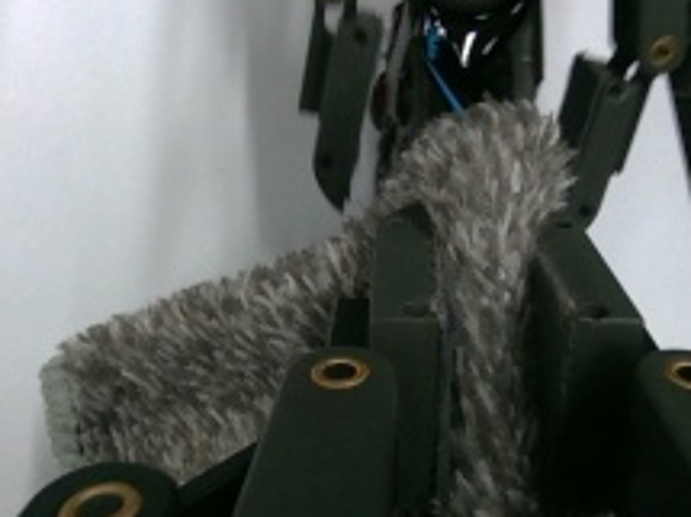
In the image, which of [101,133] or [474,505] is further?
[101,133]

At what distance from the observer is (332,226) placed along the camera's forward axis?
188 mm

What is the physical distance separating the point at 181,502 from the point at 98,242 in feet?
0.42

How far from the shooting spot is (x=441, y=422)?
0.08 metres

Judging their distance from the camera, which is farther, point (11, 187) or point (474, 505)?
point (11, 187)

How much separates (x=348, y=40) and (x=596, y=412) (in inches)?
3.44

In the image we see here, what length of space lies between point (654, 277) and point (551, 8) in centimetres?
9.1

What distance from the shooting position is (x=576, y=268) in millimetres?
86

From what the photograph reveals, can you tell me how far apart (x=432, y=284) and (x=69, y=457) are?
77 mm

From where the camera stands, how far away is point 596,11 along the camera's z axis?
21.5 centimetres

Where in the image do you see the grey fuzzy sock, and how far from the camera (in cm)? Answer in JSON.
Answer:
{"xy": [213, 361], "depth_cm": 11.2}

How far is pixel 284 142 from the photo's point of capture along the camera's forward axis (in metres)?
0.19

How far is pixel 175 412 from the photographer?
0.12 meters

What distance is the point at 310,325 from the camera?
10.5cm

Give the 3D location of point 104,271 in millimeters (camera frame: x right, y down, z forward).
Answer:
(-59, 3, 179)

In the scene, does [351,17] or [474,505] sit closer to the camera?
[474,505]

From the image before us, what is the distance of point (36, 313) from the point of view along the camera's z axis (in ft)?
0.57

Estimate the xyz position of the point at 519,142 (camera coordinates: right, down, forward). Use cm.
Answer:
(2.6, -1.7, 10.0)
